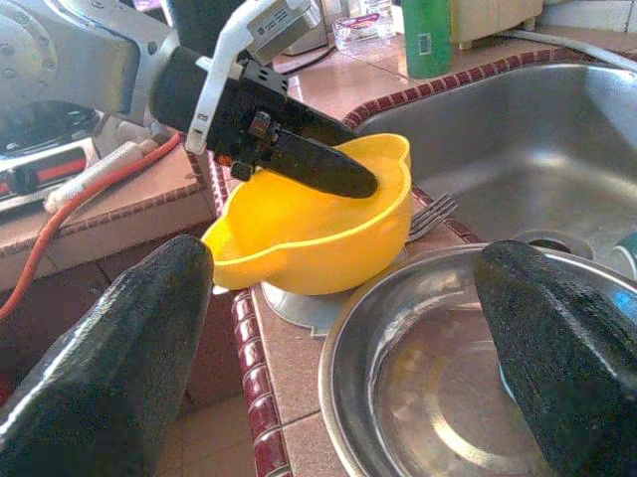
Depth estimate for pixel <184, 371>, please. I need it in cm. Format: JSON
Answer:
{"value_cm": 8.3}
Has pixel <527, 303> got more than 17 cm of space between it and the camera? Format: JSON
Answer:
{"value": false}
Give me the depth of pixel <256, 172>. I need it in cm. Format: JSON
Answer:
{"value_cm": 25.2}
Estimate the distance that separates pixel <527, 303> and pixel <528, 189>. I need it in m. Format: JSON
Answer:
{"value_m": 0.543}
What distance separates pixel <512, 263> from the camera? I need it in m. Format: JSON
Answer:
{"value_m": 0.084}
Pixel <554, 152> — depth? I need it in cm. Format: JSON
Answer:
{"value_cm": 54.5}
